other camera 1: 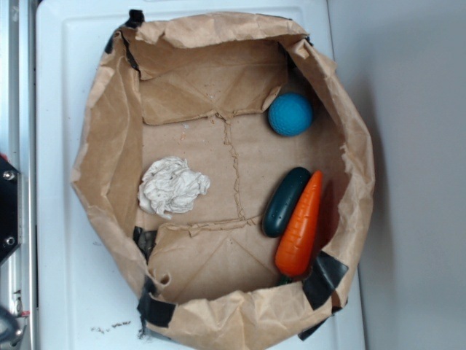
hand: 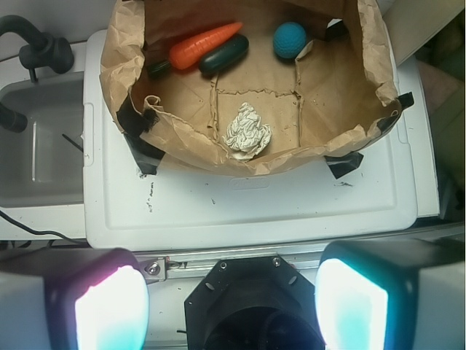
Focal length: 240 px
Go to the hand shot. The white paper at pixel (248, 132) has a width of 4.7 centimetres.
